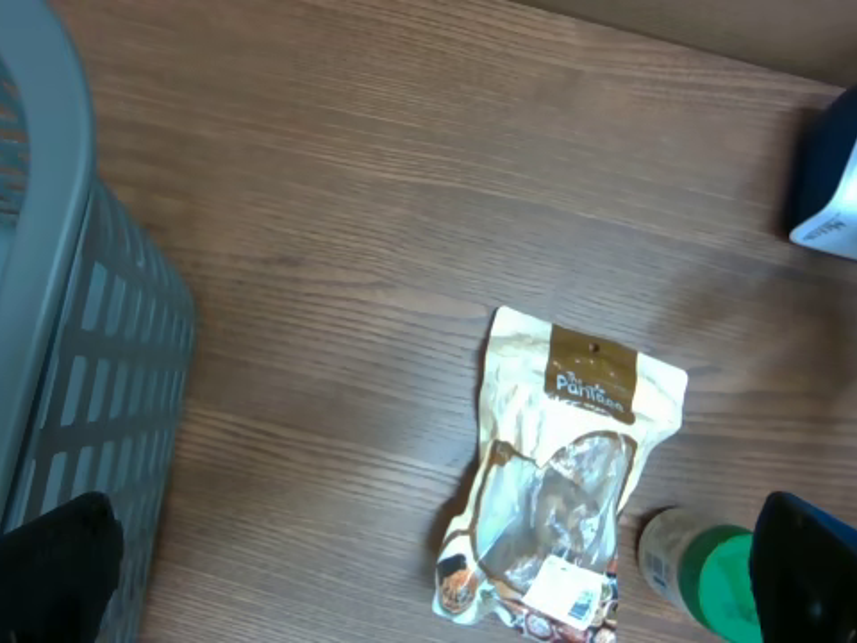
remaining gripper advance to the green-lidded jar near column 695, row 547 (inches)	7.6
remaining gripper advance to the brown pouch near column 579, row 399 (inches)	10.8
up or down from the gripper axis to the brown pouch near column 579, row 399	down
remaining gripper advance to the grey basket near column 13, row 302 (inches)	2.7
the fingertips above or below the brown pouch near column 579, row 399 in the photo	below
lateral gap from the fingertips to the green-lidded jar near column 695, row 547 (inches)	7.1 right
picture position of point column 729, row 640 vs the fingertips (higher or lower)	lower
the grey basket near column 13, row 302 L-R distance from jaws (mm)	104 left
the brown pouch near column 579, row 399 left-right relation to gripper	right
